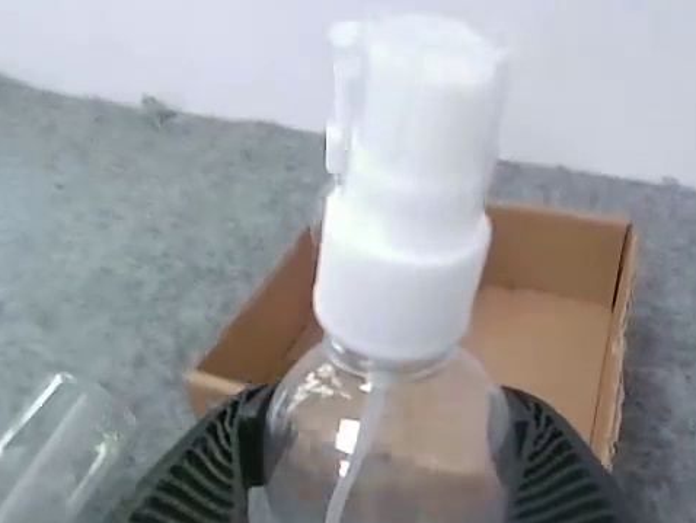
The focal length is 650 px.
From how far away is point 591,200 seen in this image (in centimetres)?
39.1

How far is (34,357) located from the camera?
336 mm

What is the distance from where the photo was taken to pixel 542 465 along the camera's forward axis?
100 millimetres

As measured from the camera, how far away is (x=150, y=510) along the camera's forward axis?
9.2 centimetres

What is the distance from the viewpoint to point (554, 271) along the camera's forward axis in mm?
337

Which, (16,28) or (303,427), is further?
(16,28)

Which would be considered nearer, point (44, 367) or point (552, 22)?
point (44, 367)

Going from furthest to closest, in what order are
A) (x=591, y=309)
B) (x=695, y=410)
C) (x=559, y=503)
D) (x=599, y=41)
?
(x=599, y=41) > (x=591, y=309) > (x=695, y=410) > (x=559, y=503)

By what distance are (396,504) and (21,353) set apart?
29.0 cm

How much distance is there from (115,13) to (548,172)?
365mm

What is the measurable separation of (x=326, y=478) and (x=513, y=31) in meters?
0.38

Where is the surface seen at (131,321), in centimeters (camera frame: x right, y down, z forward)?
(-11.1, 3.1, 35.0)

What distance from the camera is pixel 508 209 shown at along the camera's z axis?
33.5 cm

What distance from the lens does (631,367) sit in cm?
28.1

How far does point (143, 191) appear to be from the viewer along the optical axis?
1.474 ft

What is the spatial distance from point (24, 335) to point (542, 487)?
12.54 inches

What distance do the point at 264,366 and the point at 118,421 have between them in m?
0.07

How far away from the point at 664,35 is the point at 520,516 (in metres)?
0.38

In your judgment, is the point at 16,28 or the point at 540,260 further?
the point at 16,28

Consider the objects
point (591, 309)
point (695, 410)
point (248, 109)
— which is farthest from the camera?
point (248, 109)

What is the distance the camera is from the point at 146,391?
0.31 meters

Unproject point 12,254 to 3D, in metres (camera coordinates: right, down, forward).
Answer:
(-0.195, -0.004, 0.404)

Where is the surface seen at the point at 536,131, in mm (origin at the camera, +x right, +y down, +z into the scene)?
(133, -92, 456)
